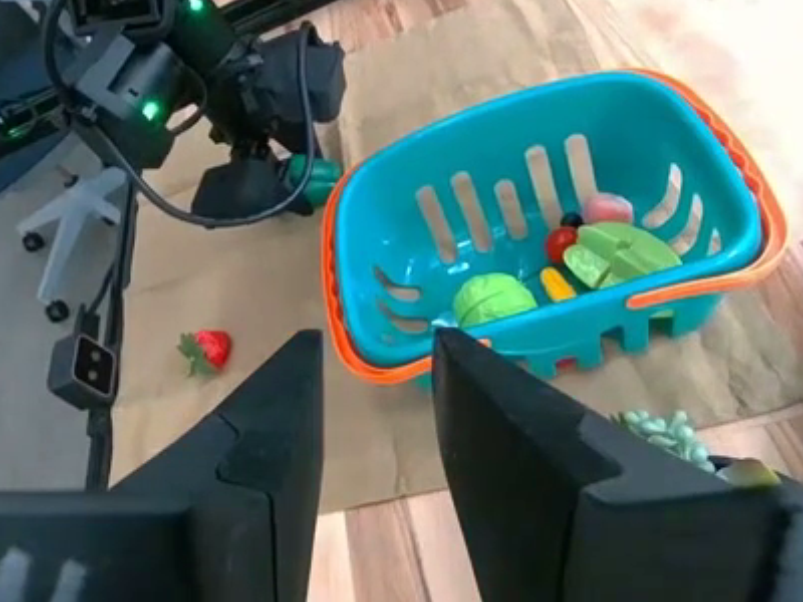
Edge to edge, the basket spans 243 millimeters.
